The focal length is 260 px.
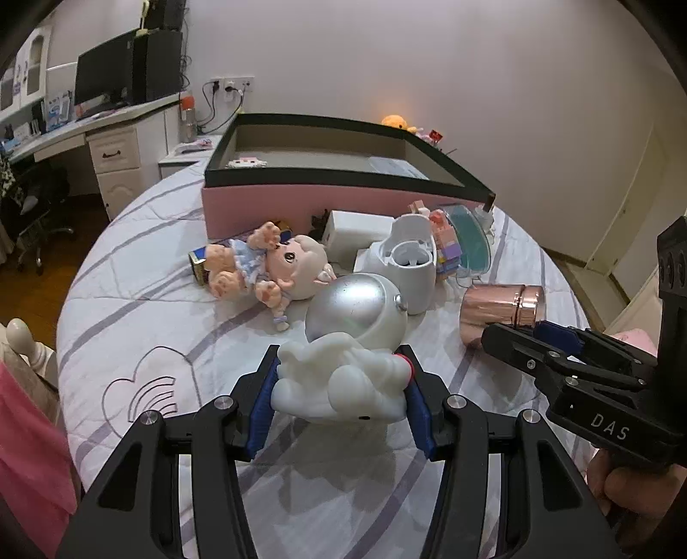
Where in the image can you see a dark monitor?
[102,77]

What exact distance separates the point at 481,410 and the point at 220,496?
78 mm

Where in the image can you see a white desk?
[107, 128]

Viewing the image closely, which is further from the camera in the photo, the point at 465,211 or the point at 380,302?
the point at 465,211

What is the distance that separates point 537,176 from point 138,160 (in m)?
2.392

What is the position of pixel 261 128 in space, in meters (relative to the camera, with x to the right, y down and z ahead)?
(-0.112, -0.229, 0.334)

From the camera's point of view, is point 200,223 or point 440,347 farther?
point 200,223

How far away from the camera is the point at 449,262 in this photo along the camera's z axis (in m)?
0.181

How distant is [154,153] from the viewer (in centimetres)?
87.1

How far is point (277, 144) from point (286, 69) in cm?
108.4

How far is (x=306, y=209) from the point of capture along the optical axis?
0.666 ft

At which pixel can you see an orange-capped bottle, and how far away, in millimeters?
[187,115], 993 millimeters

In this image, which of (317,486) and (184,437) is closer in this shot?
(184,437)

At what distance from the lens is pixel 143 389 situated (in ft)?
0.336

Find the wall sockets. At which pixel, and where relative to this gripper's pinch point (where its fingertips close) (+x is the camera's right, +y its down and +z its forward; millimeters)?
(232,86), offset (-543, -1052, 882)

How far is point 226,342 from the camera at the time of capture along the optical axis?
0.135m

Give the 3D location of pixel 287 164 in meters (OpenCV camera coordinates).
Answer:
(-0.064, -0.152, 0.313)

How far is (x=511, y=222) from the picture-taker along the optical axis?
1.113 feet

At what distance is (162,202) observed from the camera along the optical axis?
22.1cm

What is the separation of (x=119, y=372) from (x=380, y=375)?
0.452 ft

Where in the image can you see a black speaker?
[157,64]

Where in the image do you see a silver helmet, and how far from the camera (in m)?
(352,305), 0.104 m

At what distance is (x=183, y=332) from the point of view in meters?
0.132
